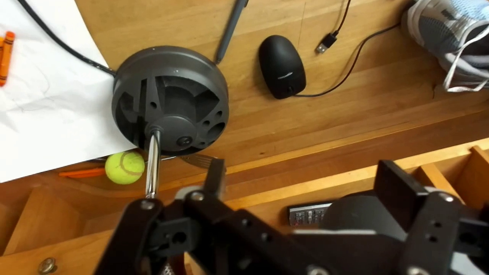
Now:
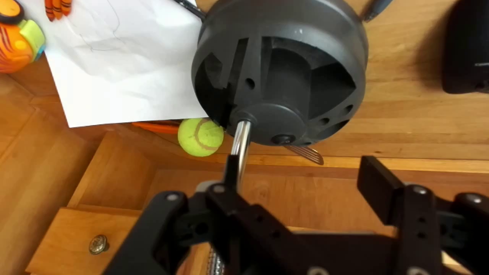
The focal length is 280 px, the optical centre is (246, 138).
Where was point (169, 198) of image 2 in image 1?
on the gripper
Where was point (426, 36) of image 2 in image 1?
[254, 68]
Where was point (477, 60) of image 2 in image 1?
[278, 75]
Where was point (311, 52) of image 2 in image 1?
[190, 85]
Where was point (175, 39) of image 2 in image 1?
[95, 92]
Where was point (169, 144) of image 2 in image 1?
[95, 189]
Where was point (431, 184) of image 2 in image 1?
[303, 168]
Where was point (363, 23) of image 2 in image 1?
[216, 65]
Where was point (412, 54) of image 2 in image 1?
[250, 80]
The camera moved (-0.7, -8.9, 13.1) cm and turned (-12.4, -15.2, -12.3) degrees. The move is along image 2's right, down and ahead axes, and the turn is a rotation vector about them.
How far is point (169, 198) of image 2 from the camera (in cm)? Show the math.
In image 1: it moves with the camera, so can't triangulate
Depth: about 11.1 cm
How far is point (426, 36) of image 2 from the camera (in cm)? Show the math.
In image 1: (254, 68)
Lens distortion: small
With the camera's turn undone = (254, 68) rotated by (12.4, 15.2, 12.3) degrees = (359, 6)
Shift in x = 359 - 426 = -67 px
Pixels from centre = 359 - 246 = 113 px
Depth = (focal length * move right - pixels from centre * move ahead) / shift = (280 * (-0.7) - 113 * 13.1) / (-67) = (-196 - 1480.3) / (-67) = -1676.3 / (-67) = 25.0 cm
